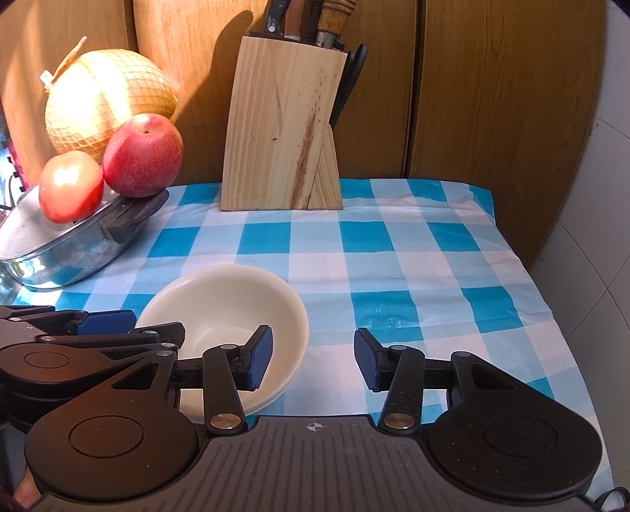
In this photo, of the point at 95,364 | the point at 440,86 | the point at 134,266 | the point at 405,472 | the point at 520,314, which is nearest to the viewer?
the point at 405,472

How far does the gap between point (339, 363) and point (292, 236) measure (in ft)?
0.520

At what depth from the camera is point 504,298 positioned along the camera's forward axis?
249mm

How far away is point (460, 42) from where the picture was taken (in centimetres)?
26.2

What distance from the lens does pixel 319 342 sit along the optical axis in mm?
221

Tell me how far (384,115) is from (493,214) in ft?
0.743

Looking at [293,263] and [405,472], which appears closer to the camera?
[405,472]

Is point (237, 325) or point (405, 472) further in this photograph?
point (237, 325)

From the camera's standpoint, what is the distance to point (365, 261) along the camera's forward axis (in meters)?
0.289

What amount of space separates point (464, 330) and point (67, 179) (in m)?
0.364

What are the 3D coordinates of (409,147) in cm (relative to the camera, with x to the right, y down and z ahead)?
(13.8, -17.1, 38.3)

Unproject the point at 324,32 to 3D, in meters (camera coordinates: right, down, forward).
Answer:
(0.010, -0.228, 0.220)

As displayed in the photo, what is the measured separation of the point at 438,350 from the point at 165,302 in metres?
0.203

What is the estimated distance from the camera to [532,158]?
14.51 inches

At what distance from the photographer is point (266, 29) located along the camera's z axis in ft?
0.766

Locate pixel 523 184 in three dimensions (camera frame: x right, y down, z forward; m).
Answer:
(0.369, -0.143, 0.406)

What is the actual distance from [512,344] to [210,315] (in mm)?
248

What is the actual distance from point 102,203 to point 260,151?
179 mm

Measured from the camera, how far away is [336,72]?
249 mm

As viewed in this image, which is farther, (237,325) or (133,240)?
(133,240)

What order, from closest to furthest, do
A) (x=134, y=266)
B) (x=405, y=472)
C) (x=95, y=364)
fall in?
(x=405, y=472), (x=95, y=364), (x=134, y=266)

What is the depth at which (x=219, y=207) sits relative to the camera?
36.8cm

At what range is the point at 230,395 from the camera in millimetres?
67
